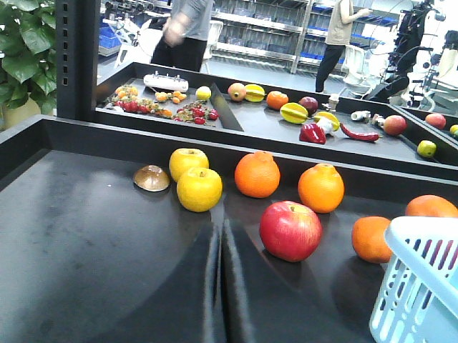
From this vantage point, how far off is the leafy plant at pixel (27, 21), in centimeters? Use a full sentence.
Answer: The leafy plant at pixel (27, 21) sits 196.0 cm from the camera.
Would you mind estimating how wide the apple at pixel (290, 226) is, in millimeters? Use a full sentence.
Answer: To fit around the apple at pixel (290, 226), the fingers should spread 95 mm.
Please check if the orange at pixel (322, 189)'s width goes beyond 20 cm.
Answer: No.
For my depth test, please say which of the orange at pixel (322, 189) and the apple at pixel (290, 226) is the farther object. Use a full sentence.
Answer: Comparing how far the orange at pixel (322, 189) and the apple at pixel (290, 226) are from the camera, the farther is the orange.
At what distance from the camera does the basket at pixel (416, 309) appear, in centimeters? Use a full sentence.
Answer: The depth of the basket at pixel (416, 309) is 36.2 cm.
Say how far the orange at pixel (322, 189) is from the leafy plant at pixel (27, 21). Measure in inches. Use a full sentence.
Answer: The vector from the orange at pixel (322, 189) to the leafy plant at pixel (27, 21) has a length of 76.7 in.
